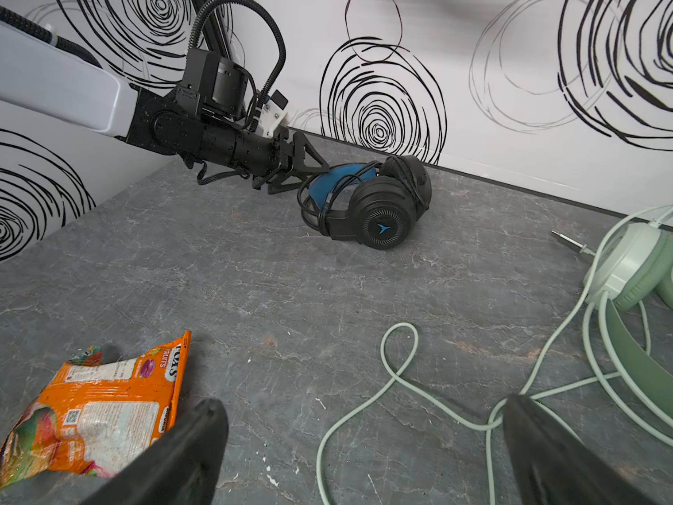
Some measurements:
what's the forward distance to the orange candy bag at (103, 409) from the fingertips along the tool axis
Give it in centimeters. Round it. 12 cm.
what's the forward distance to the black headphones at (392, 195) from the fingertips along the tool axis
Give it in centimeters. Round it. 32 cm.
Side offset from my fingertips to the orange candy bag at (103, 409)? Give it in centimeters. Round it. 24 cm to the left.
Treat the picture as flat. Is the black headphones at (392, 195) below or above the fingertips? Above.
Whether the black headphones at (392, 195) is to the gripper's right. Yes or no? Yes.
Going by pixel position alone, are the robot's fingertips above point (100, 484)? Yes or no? Yes.
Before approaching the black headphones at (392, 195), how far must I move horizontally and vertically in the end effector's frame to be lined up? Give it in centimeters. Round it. 4 cm to the right; 4 cm down.
